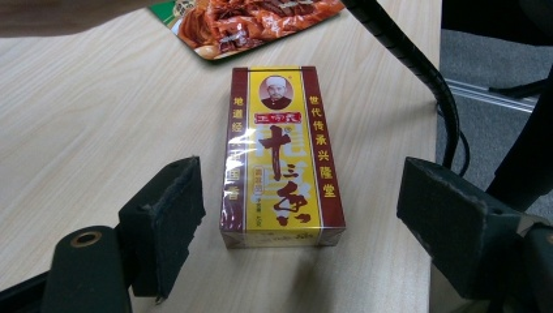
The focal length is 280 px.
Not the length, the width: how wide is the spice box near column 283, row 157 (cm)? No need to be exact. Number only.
6
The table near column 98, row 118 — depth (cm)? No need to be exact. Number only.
20
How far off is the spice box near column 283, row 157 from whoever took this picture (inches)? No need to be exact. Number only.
6
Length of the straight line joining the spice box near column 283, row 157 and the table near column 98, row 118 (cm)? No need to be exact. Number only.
14
